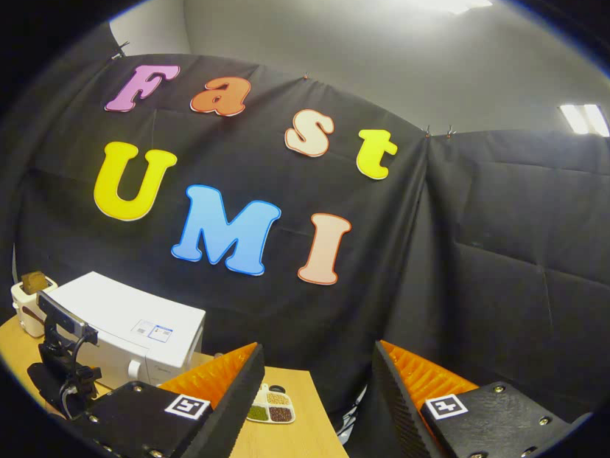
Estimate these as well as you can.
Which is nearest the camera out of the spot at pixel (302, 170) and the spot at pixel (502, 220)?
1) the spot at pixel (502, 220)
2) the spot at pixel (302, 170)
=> 1)
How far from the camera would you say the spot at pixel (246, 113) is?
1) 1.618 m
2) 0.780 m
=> 2)
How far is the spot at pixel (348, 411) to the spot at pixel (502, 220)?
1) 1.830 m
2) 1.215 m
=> 2)
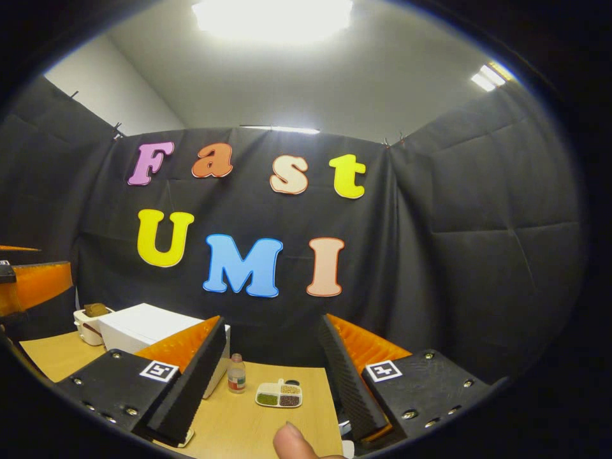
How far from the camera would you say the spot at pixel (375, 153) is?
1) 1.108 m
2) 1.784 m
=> 1)
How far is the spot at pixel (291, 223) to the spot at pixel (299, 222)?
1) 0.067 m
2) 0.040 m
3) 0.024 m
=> 2)
